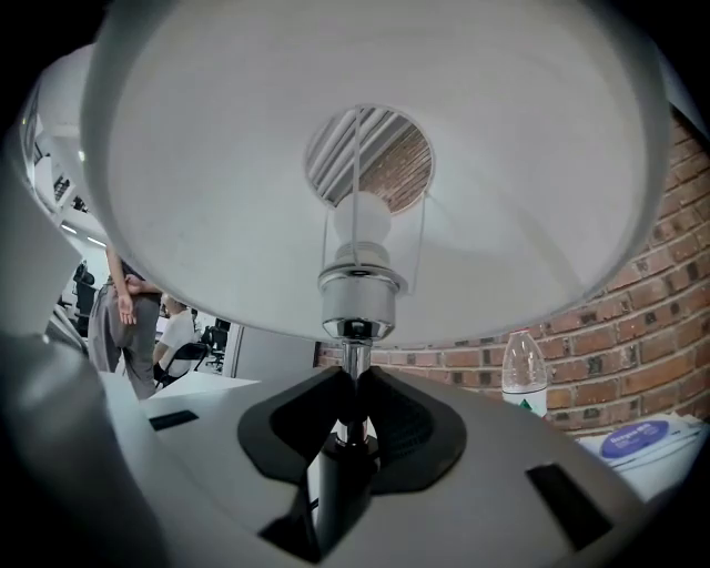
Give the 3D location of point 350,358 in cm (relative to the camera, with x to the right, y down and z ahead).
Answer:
(-0.3, 4.8, 10.0)

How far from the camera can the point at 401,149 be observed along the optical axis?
1.033 m

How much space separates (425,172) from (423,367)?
36.25 inches

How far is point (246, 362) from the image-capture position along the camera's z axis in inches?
32.58

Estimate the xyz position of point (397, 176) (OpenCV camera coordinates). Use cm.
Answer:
(27.6, -69.8, 97.0)

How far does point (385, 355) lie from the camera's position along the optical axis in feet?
2.202

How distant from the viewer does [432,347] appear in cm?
51.0

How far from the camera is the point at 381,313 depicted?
0.341 feet

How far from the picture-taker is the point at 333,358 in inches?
39.21

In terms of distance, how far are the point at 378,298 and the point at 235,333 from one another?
41.57 inches

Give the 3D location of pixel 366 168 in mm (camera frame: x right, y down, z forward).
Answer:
(113, -1156, 1479)

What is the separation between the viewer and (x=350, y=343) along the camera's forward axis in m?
0.103

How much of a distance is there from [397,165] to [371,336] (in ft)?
4.179

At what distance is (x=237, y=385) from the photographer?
50.2 centimetres

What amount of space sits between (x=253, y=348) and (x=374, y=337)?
1.048m

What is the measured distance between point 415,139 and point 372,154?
1.772 ft

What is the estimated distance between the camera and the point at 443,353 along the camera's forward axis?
473 mm
